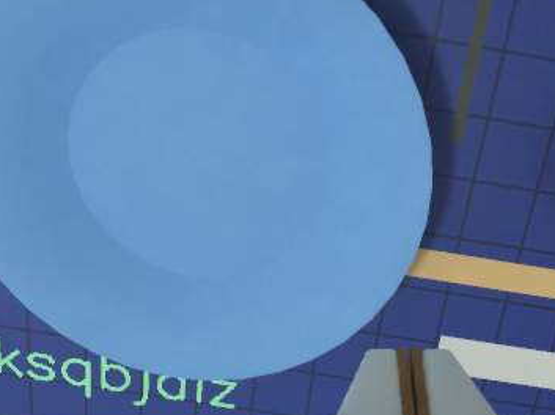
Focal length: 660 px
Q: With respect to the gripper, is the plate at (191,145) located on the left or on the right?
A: left
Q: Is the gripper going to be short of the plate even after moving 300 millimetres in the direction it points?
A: No.
